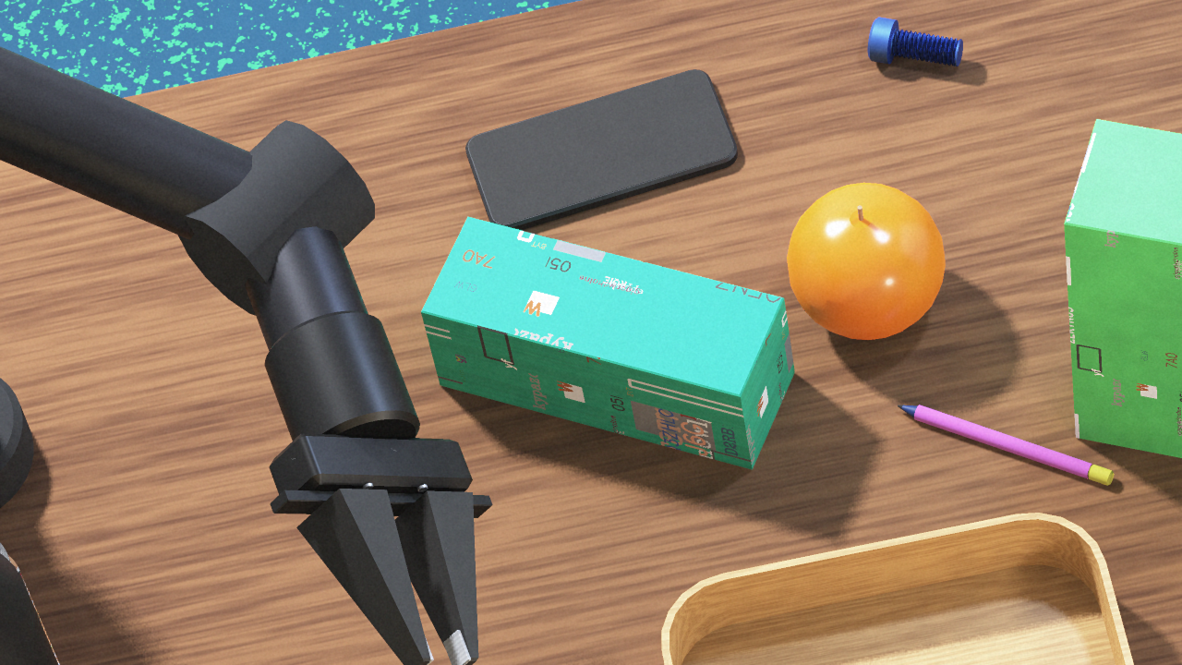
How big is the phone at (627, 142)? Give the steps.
Real span ≈ 14.1 cm
Edges: (478, 188), (723, 114)
Apparent span = √((723 − 478)² + (188 − 114)²) = 256 px
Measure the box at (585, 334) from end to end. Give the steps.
Real span ≈ 19.4 cm
Edges: (430, 292), (787, 389)
Apparent span = √((787 − 430)² + (389 − 292)²) = 370 px
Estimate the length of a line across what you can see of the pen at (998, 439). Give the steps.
Real span ≈ 12.1 cm
Edges: (897, 405), (1111, 478)
Apparent span = √((1111 − 897)² + (478 − 405)²) = 226 px
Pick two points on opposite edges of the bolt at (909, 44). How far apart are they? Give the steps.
Real span ≈ 5.2 cm
Edges: (868, 38), (961, 53)
Apparent span = √((961 − 868)² + (53 − 38)²) = 94 px
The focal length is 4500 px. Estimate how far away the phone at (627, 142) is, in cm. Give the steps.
Distance = focal length × real span ÷ apparent span = 4500 × 14.1 ÷ 256 = 247.9 cm
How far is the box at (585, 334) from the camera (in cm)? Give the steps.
Distance = focal length × real span ÷ apparent span = 4500 × 19.4 ÷ 370 = 235.9 cm
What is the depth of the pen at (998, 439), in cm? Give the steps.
Distance = focal length × real span ÷ apparent span = 4500 × 12.1 ÷ 226 = 240.9 cm
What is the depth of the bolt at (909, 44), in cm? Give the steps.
Distance = focal length × real span ÷ apparent span = 4500 × 5.2 ÷ 94 = 248.9 cm
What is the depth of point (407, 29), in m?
3.633
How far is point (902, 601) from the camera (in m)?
2.303
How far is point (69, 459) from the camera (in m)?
2.418
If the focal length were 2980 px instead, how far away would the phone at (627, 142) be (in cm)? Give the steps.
Distance = focal length × real span ÷ apparent span = 2980 × 14.1 ÷ 256 = 164.1 cm
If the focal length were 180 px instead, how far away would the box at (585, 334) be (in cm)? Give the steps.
Distance = focal length × real span ÷ apparent span = 180 × 19.4 ÷ 370 = 9.4 cm
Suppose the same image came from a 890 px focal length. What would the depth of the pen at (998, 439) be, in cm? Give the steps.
Distance = focal length × real span ÷ apparent span = 890 × 12.1 ÷ 226 = 47.7 cm
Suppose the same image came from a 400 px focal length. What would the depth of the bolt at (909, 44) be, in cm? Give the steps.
Distance = focal length × real span ÷ apparent span = 400 × 5.2 ÷ 94 = 22.1 cm
